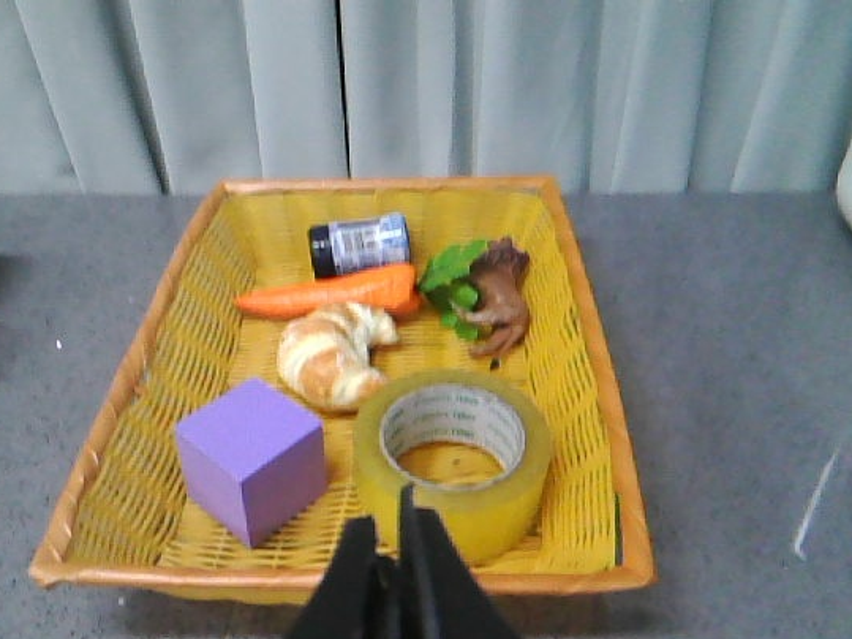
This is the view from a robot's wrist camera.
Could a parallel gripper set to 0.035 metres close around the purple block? no
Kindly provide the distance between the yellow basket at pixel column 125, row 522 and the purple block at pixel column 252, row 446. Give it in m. 0.08 metres
